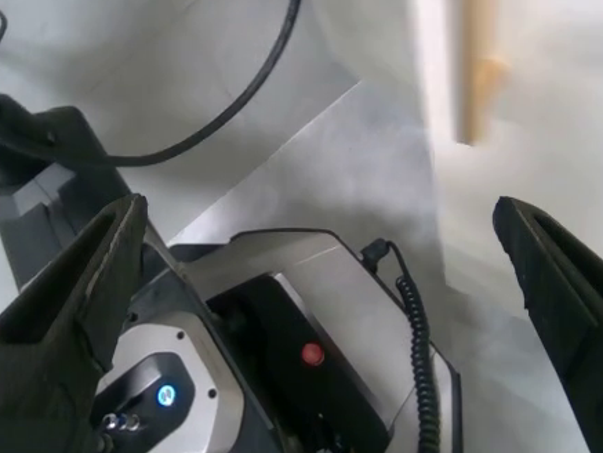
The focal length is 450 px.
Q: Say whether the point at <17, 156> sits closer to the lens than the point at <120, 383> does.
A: No
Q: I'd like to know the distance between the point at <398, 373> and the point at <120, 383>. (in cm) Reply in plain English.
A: Roughly 31.1 cm in a straight line.
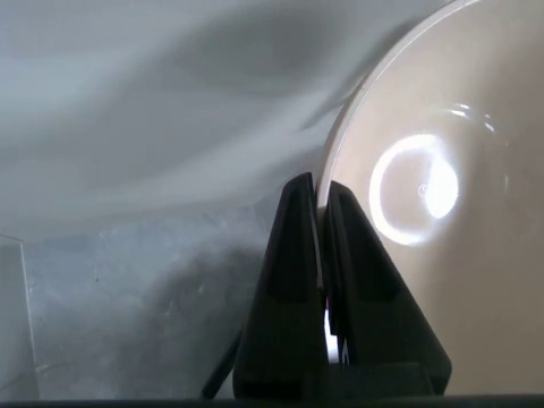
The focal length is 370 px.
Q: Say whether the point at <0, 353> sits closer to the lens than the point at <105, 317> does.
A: Yes
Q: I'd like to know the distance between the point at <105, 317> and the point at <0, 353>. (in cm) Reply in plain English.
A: Roughly 17.4 cm in a straight line.
